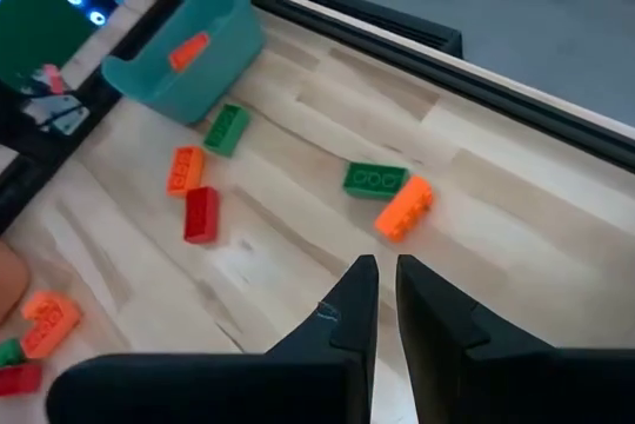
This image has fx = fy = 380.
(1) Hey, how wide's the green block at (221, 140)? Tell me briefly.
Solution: Approximately 36 millimeters.
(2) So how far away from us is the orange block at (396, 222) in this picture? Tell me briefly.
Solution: Depth: 362 millimeters.
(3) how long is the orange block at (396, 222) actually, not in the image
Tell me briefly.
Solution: Probably 63 millimeters.
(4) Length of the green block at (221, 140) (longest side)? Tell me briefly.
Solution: 66 millimeters, roughly.
